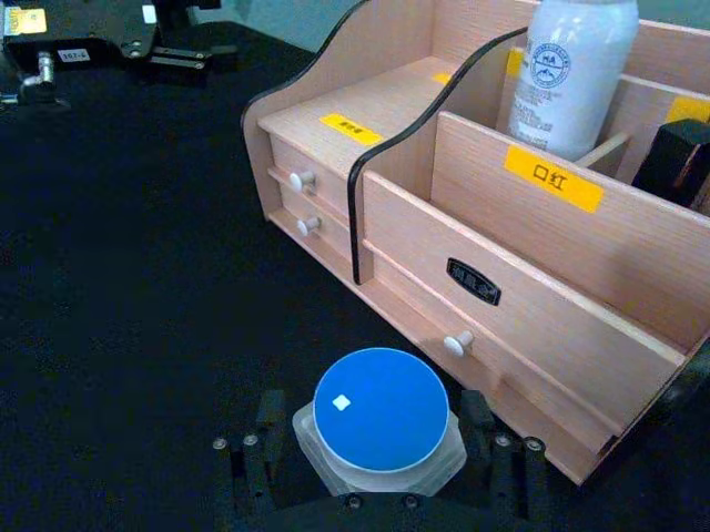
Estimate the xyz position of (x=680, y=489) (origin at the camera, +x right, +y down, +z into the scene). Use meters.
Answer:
(0.147, 0.100, 0.194)

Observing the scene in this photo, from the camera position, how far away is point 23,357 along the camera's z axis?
266mm

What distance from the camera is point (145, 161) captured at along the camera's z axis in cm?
42.8

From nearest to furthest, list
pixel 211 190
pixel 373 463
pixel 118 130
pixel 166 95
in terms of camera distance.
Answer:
pixel 373 463 → pixel 211 190 → pixel 118 130 → pixel 166 95

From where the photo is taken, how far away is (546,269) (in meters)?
0.23

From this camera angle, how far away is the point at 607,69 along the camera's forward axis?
188 millimetres

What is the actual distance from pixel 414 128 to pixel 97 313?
23.6 cm

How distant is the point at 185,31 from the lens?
73.7 centimetres

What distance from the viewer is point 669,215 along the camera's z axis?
172 mm

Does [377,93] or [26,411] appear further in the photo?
[377,93]

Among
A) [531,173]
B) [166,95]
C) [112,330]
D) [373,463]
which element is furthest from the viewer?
[166,95]

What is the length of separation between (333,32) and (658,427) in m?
0.29

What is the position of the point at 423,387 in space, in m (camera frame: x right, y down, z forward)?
(0.029, 0.049, 0.176)

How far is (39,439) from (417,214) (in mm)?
228

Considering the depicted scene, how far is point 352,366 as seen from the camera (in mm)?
185

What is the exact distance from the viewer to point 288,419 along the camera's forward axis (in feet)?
0.75

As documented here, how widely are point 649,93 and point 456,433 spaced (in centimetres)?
18.7

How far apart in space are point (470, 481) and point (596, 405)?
69mm

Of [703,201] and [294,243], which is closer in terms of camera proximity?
[703,201]

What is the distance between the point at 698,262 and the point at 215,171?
1.203 feet

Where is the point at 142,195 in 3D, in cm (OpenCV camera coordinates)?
(-18.6, -6.3, 38.5)

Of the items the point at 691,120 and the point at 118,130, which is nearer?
the point at 691,120

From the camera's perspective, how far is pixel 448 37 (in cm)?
34.7
